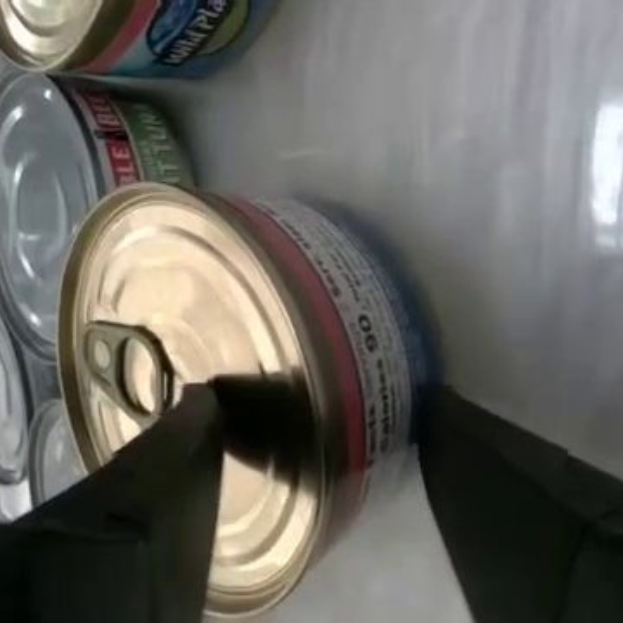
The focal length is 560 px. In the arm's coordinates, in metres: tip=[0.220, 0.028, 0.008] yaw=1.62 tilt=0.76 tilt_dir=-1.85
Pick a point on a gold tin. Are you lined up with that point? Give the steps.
Gold tin: pixel (231, 366)
Spot straight below the gripper: (319, 414)
Offset right in the image ≈ -0.003 m
Offset up in the image ≈ 0.012 m
Image right, in the arm's axes = (cos(yaw), sin(yaw)) = (cos(1.62), sin(1.62)) = (-0.049, 0.999)
Image up, in the arm's axes = (-sin(yaw), cos(yaw)) = (-0.999, -0.049)
Move = offset right * image right + offset up * image up = -0.003 * (-0.049, 0.999) + 0.012 * (-0.999, -0.049) = (-0.012, -0.004) m
Goal = tip + move = (0.220, 0.028) + (-0.012, -0.004) = (0.208, 0.024) m
Distance to move = sqrt((-0.012)^2 + (-0.004)^2) = 0.013 m
Lined up (within 0.02 m)? 0.013 < 0.02, so yes
